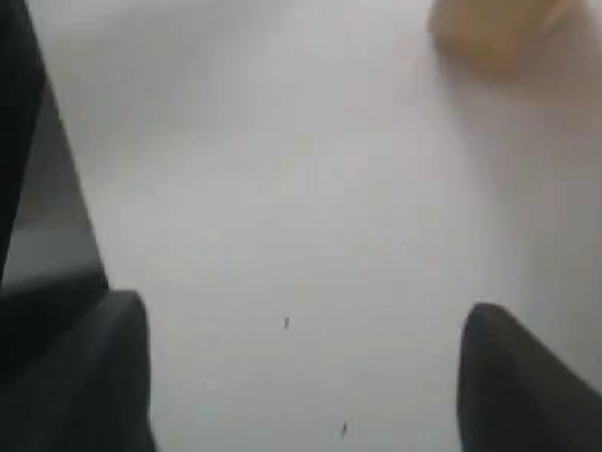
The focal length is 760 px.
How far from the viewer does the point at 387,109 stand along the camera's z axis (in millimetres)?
398

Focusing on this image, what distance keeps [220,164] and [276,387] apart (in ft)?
0.379

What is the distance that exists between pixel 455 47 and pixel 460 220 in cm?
9.1

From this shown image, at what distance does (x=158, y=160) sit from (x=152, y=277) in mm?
62

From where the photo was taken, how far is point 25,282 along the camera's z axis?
38.7cm

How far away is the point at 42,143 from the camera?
1.316 feet

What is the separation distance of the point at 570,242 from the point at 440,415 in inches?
4.18

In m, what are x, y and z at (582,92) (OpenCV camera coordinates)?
(0.147, -0.070, 0.394)

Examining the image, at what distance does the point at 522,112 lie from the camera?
0.394m

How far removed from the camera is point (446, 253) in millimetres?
381

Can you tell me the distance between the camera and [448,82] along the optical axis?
1.308 ft

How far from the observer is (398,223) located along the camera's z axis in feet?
1.263

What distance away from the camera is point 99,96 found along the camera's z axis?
40.9 cm

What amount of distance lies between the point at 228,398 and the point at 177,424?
27 millimetres

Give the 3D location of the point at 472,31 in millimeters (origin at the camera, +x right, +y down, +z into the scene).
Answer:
(85, -96, 369)

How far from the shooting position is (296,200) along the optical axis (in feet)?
1.280

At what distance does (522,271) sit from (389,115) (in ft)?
0.341

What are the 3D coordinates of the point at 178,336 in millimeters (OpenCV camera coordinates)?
(-60, 54, 380)
